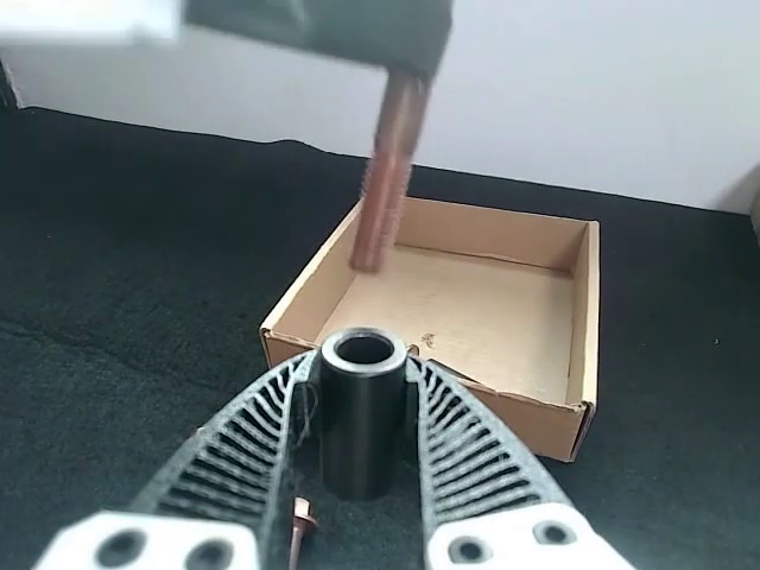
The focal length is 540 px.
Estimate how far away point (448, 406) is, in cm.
10.9
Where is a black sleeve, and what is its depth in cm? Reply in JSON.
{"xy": [359, 420], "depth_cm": 11.8}
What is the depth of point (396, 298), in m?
0.347
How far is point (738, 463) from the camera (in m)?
0.256
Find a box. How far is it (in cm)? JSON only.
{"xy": [499, 298], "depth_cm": 34.4}
